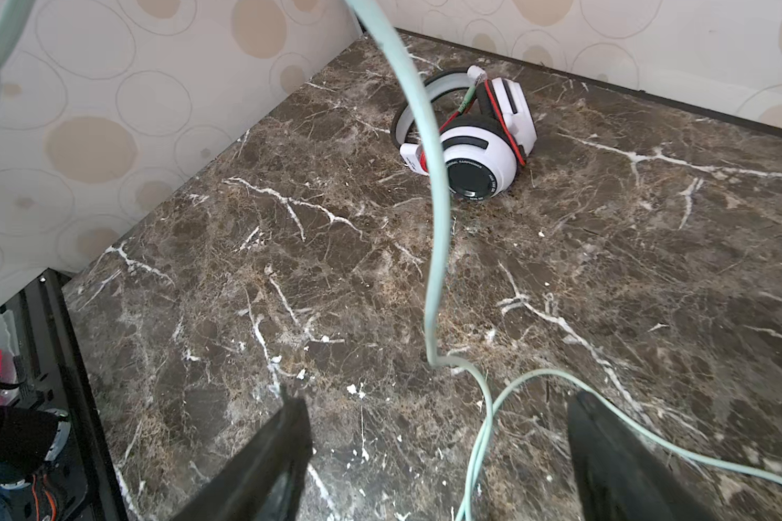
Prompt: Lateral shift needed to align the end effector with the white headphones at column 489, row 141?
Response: right: 2.2 inches

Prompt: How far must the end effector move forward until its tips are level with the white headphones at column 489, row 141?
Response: 11.9 inches

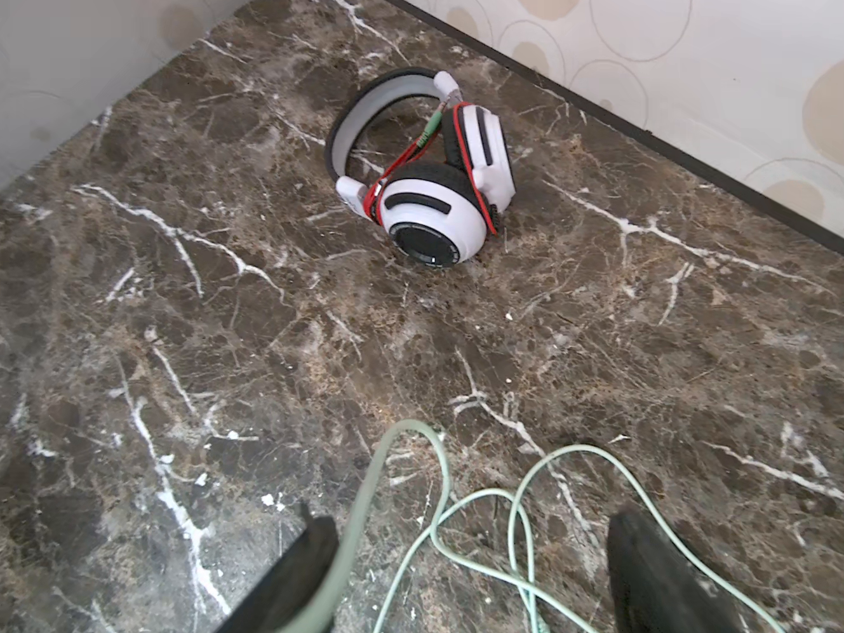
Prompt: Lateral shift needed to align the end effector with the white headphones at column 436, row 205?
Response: left: 1.1 inches

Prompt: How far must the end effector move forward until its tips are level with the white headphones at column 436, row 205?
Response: 10.9 inches

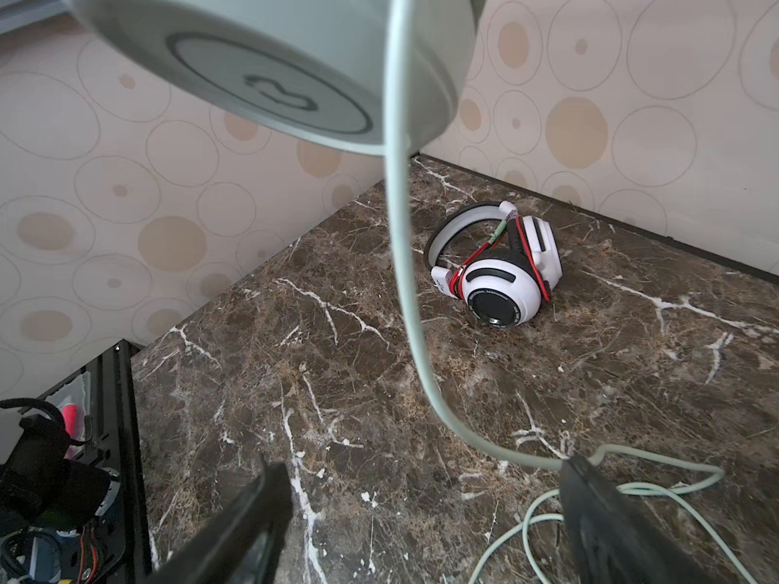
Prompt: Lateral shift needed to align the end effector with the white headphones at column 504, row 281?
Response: right: 3.6 inches

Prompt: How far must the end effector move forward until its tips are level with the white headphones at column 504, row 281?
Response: 10.7 inches

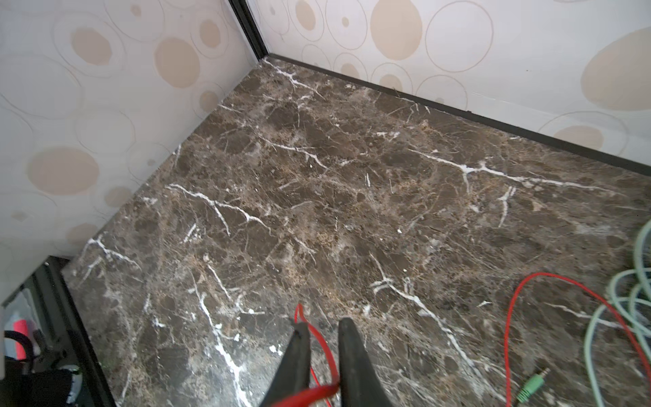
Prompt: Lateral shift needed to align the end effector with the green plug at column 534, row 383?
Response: right: 9.2 inches

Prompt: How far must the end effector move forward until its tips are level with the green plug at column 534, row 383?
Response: 3.0 inches

